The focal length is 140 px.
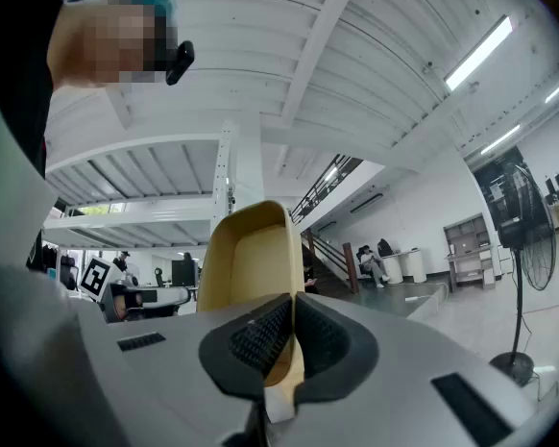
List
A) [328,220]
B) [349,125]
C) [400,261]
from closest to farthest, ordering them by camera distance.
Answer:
[349,125] < [400,261] < [328,220]

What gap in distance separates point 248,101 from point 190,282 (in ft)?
10.04

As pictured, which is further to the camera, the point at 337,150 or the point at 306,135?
the point at 337,150

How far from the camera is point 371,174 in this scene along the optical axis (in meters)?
2.78

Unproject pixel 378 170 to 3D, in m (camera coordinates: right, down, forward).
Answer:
(2.084, -1.128, 2.567)

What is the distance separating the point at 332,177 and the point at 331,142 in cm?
300.9

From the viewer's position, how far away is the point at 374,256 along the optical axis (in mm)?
3947

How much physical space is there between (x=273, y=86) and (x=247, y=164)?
3.452 feet

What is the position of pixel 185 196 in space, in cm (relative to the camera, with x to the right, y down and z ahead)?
(-86.7, -24.4, 122.8)

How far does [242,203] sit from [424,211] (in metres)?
4.11

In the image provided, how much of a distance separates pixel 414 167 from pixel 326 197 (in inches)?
107.34

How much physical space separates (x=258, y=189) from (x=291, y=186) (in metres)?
7.21

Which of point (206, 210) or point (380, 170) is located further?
point (380, 170)

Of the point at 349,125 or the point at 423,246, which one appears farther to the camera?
the point at 423,246

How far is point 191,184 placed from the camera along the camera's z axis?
109.0cm

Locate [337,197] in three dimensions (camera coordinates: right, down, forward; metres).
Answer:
(1.707, -0.769, 4.041)

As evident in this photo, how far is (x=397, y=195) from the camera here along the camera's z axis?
332.7 cm

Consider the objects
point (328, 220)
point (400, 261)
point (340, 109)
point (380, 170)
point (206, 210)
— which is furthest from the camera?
point (328, 220)

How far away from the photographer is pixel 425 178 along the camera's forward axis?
8.166 ft

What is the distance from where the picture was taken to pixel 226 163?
636 millimetres

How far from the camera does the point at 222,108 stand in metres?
1.49

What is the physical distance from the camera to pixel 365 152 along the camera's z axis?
2.04 metres

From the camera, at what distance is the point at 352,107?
152.3 centimetres
